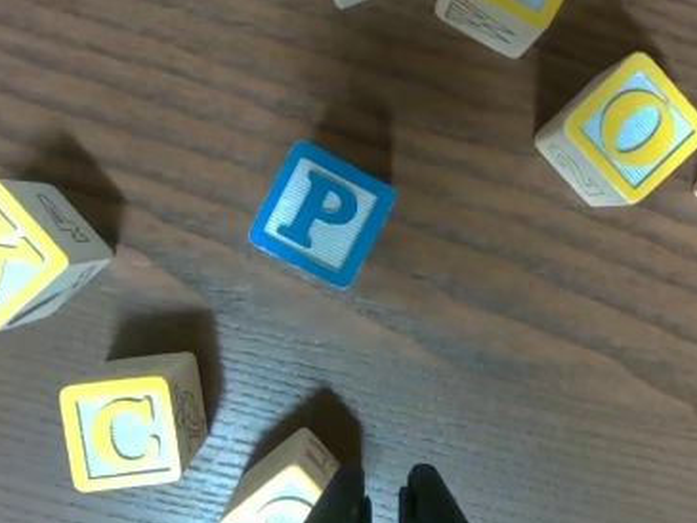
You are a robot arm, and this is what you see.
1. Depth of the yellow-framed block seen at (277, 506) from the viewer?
0.169 m
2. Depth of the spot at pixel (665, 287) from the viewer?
0.193 m
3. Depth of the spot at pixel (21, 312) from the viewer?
0.172 m
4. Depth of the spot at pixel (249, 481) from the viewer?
0.185 m
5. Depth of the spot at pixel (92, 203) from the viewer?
0.196 m
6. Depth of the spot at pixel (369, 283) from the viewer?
0.195 m
